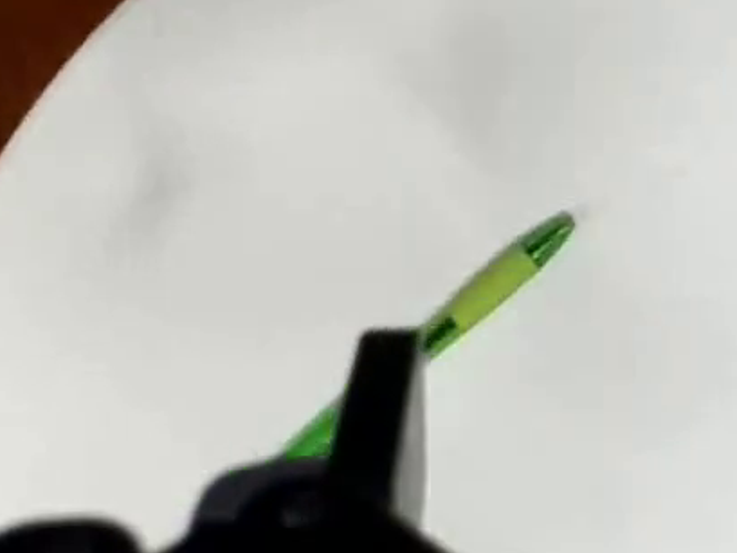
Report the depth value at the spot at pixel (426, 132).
I'd estimate 40.8cm.
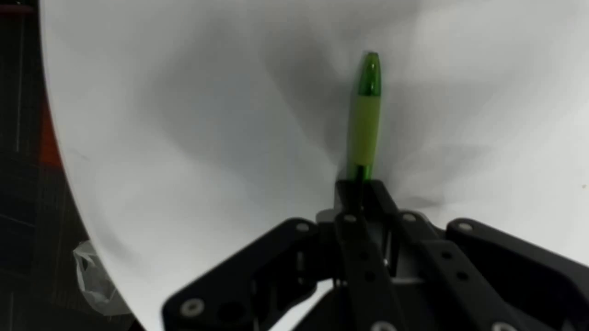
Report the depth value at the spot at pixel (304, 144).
I'd estimate 16.0cm.
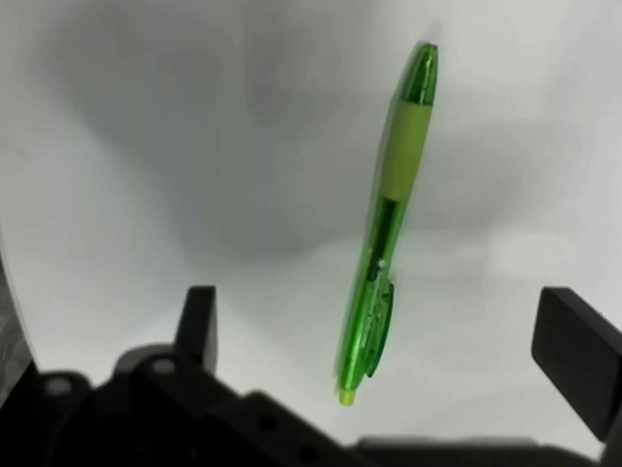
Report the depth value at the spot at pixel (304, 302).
I'd estimate 22.1cm.
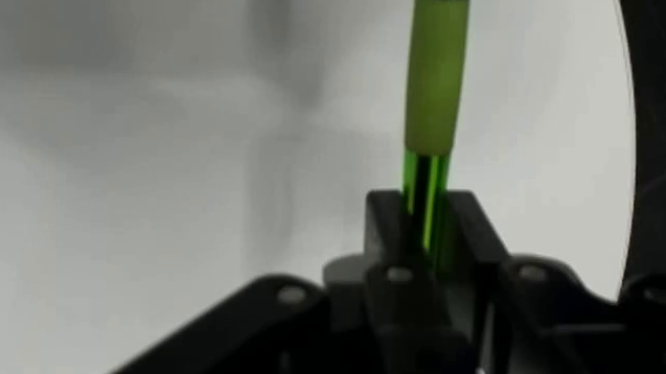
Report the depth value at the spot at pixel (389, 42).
I'd estimate 21.6cm.
